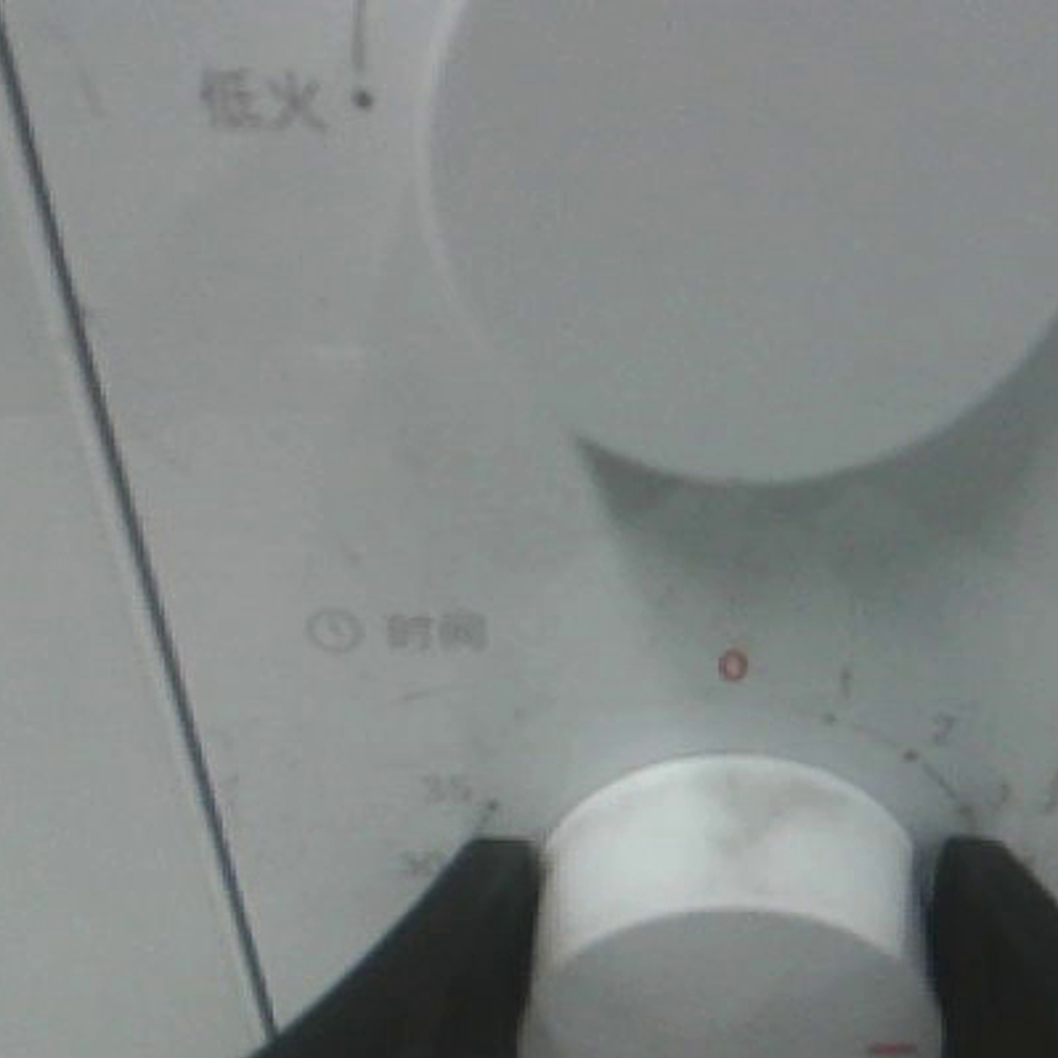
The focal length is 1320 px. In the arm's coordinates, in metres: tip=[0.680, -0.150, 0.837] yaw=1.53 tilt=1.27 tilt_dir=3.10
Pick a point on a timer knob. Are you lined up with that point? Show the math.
Timer knob: pixel (727, 1019)
Where the gripper would land if lowered straight down: (730, 932)
Offset right in the image ≈ -0.001 m
Offset up in the image ≈ -0.012 m
Image right, in the arm's axes = (cos(yaw), sin(yaw)) = (cos(1.53), sin(1.53)) = (0.041, 0.999)
Image up, in the arm's axes = (-sin(yaw), cos(yaw)) = (-0.999, 0.041)
Move = offset right · image right + offset up · image up = -0.001 · (0.041, 0.999) + (-0.012) · (-0.999, 0.041) = (0.012, -0.001) m
New position = tip + move = (0.680, -0.150) + (0.012, -0.001) = (0.692, -0.151) m
Distance to move = √(0.012² + (-0.001)²) = 0.012 m
Lined up (within 0.02 m)? 0.012 < 0.02, so yes
